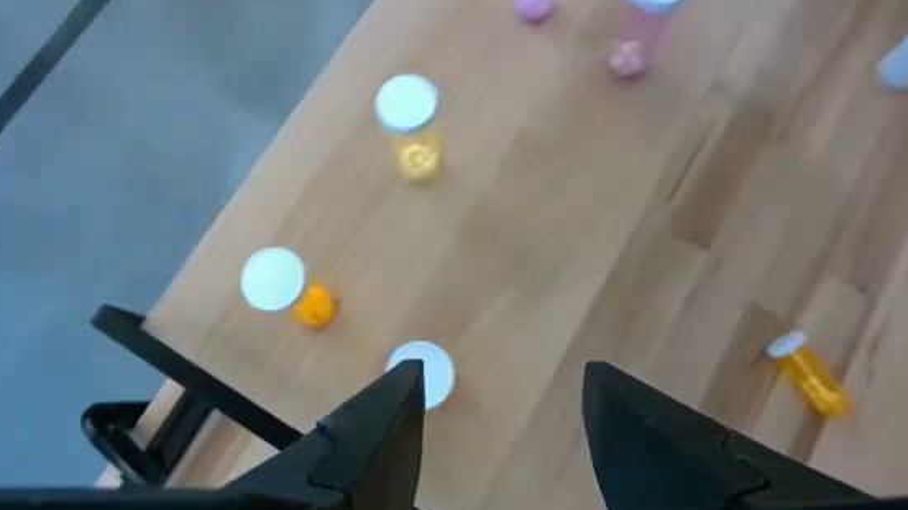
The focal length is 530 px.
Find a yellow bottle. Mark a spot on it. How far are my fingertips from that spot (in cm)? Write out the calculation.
Where the fingertips would meet: pixel (514, 388), depth ≈ 11.0 cm
Yellow bottle: pixel (802, 364), depth ≈ 38.8 cm
Forward = object depth − fingertip depth = 38.8 − 11.0 = 27.8 cm
Right of the fingertips ≈ 23.8 cm
Down from the fingertips ≈ 3.2 cm
Distance = √(forward² + right² + down²) = √(27.8² + 23.8² + 3.2²) = 36.7 cm
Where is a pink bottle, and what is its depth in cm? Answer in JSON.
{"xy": [634, 46], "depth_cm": 29.5}
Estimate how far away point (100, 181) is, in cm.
135.6
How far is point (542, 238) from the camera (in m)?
0.276
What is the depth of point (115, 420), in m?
0.392
